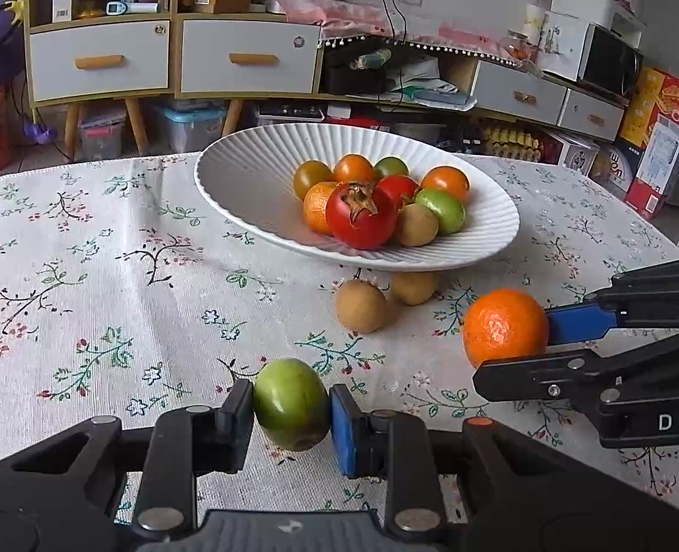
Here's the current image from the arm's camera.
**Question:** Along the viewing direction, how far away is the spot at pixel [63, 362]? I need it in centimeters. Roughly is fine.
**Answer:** The depth is 17 cm.

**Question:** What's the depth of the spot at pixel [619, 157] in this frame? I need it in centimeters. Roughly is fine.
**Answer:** Depth: 170 cm.

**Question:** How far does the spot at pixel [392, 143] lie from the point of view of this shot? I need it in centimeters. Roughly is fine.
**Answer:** 35 cm from the camera.

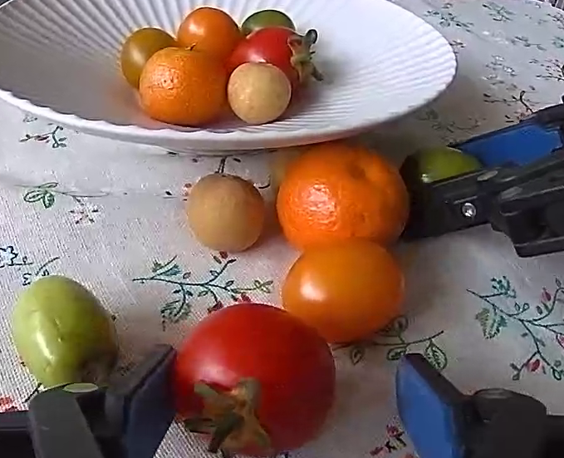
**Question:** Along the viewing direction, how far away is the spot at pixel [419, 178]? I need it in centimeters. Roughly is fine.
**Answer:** The depth is 22 cm.

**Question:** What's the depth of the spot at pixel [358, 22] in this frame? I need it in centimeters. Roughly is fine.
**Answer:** Depth: 30 cm.

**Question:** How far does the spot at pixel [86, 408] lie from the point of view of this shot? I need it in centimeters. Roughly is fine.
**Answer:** 10 cm from the camera.

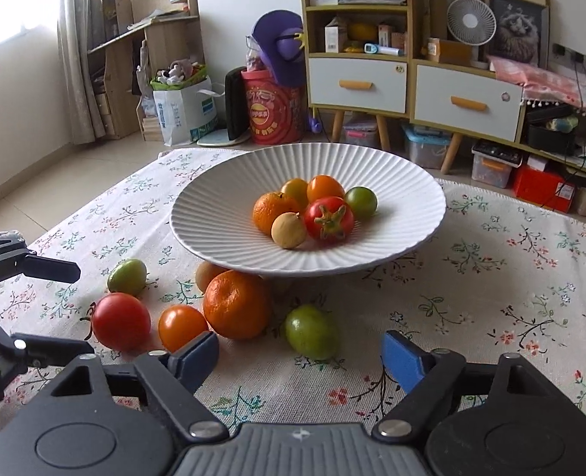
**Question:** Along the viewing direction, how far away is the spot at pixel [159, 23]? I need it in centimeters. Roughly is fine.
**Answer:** The depth is 126 cm.

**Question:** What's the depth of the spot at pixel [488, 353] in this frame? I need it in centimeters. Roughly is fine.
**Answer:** Depth: 15 cm.

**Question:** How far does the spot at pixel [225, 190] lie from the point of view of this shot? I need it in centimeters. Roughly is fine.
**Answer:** 28 cm from the camera.

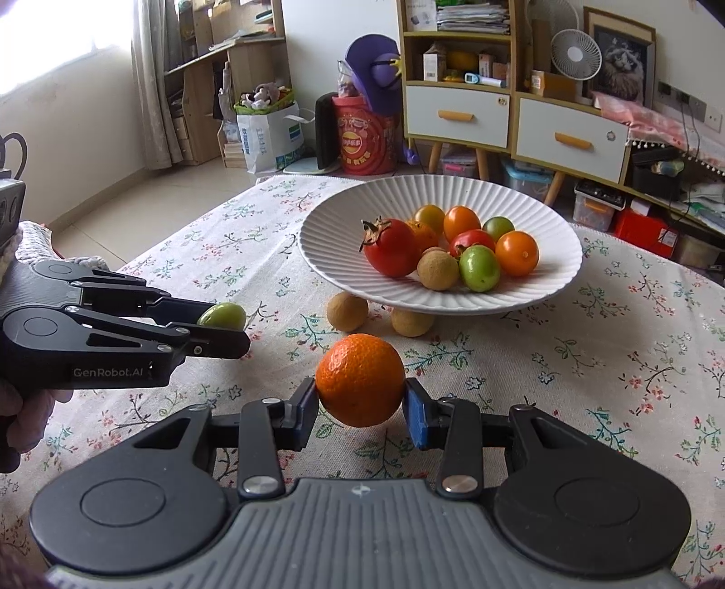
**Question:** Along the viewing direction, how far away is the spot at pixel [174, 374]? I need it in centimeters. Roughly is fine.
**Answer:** The depth is 20 cm.

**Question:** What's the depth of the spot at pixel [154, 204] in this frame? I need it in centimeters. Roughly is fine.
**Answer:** Depth: 141 cm.

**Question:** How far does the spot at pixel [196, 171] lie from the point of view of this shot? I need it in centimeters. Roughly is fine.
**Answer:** 175 cm from the camera.

